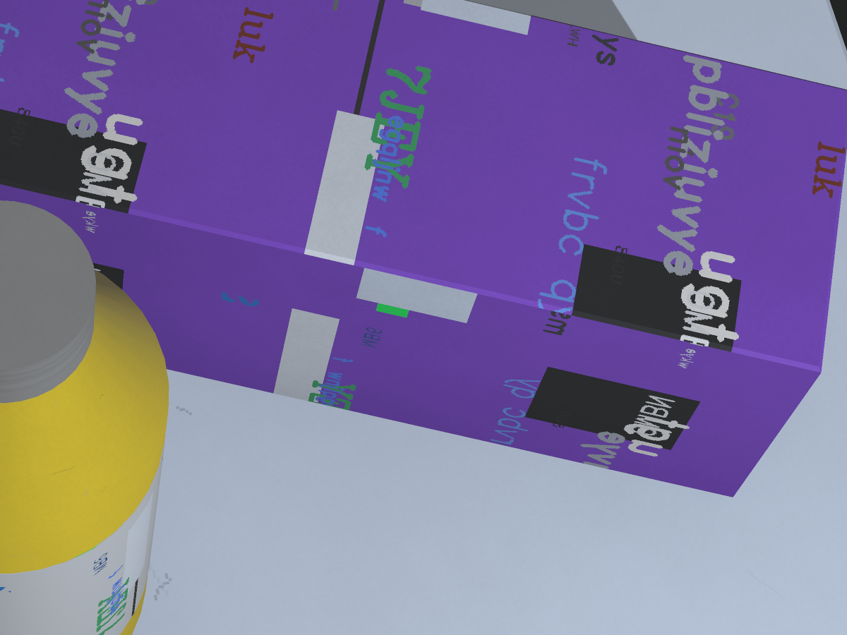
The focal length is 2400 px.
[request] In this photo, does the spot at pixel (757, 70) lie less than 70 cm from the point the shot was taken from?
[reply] Yes.
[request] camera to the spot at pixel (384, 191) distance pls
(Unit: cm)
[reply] 47.6
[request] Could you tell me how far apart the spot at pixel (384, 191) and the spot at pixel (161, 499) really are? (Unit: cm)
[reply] 8.9
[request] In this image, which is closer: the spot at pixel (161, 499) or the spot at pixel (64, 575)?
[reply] spot at pixel (64, 575)
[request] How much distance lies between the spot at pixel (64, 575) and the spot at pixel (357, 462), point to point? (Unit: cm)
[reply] 11.2
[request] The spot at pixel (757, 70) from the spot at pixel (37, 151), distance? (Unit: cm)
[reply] 15.1
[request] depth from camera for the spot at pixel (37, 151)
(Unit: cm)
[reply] 46.9
